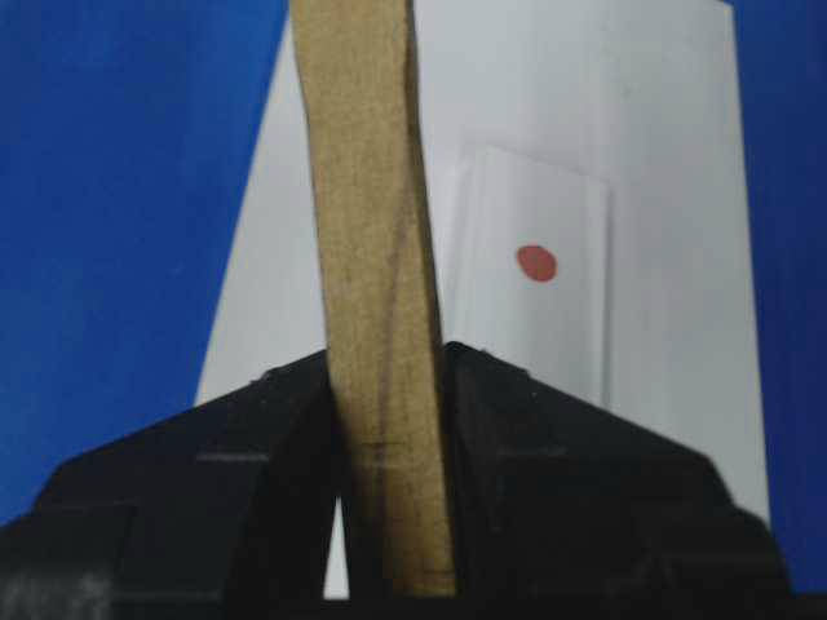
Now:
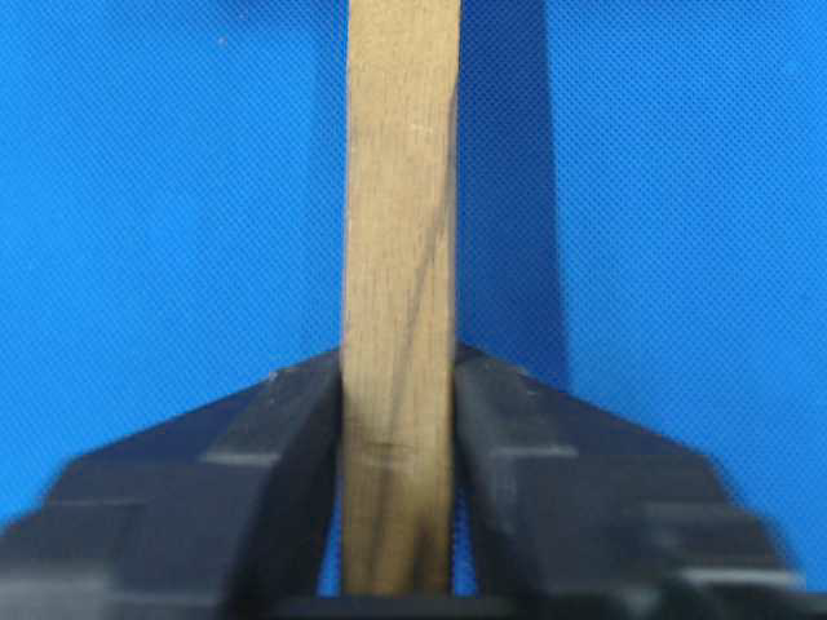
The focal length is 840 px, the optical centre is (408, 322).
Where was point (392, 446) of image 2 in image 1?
moved
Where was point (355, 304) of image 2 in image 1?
moved
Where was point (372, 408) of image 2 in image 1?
moved
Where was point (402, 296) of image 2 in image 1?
moved
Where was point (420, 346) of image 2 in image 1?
moved
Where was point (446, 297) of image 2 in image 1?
moved
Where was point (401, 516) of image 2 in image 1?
moved
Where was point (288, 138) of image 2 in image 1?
out of view
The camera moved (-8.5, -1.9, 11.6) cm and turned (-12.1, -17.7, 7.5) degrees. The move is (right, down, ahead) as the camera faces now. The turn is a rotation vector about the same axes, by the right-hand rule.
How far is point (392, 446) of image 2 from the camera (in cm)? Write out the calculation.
Same point in image 1: it moved, so can't triangulate
Depth ≈ 12.7 cm
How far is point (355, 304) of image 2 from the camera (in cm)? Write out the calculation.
Same point in image 1: it moved, so can't triangulate
Depth ≈ 12.9 cm
